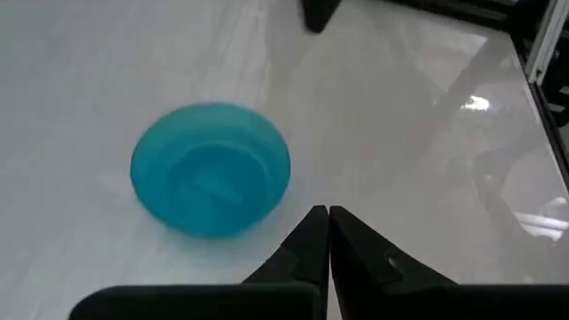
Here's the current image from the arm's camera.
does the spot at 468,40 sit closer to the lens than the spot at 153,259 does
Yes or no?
no

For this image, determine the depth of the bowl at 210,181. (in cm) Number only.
26.8

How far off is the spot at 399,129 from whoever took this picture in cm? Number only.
33.0

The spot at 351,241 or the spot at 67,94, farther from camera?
spot at 67,94

